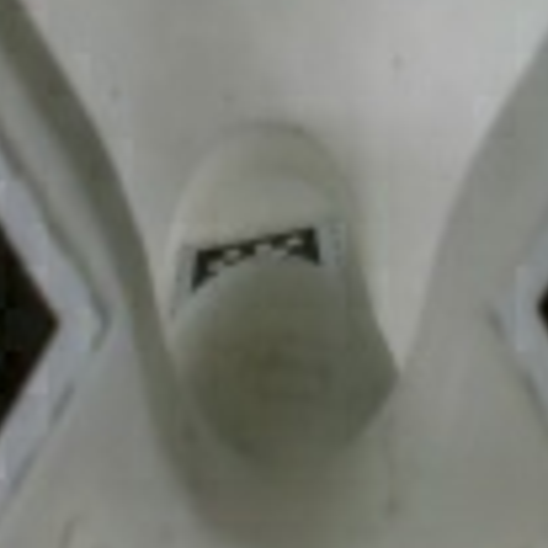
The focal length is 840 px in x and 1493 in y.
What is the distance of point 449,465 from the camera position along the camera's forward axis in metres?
0.058

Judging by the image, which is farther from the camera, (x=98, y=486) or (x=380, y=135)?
(x=380, y=135)

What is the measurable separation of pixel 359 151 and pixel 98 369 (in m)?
0.097

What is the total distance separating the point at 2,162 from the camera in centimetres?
5.2

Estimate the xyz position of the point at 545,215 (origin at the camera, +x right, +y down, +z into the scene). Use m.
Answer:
(0.017, -0.002, 0.054)

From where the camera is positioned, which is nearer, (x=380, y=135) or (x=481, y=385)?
(x=481, y=385)

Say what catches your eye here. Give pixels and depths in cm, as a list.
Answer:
- post (274, 316): 10.8 cm

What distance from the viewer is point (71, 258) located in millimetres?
54

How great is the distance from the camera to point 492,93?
14.6 centimetres

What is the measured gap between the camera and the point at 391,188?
0.148m

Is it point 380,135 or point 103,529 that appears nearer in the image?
point 103,529

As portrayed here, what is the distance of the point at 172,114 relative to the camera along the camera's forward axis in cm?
14.5

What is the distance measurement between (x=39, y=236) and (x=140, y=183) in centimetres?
9.4

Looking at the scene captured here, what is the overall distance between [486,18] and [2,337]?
0.353ft

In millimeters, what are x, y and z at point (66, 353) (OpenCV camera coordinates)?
(-14, 3, 55)

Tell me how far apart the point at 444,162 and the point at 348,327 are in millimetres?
45

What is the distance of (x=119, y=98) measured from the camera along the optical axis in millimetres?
144

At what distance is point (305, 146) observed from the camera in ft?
0.477
